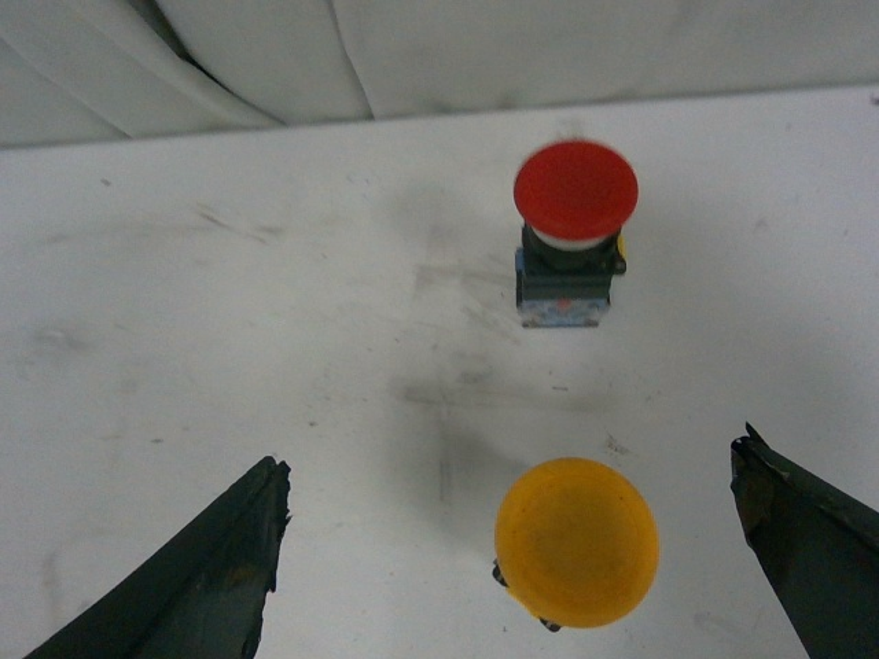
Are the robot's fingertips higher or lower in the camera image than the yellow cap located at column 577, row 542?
higher
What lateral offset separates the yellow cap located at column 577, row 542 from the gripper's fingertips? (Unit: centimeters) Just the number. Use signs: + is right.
+2.4
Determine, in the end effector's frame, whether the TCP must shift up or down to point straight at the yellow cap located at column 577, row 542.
down
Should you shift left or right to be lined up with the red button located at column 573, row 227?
right
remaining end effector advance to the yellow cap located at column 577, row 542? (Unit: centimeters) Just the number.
1.0
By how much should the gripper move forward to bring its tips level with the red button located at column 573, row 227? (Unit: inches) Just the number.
3.3
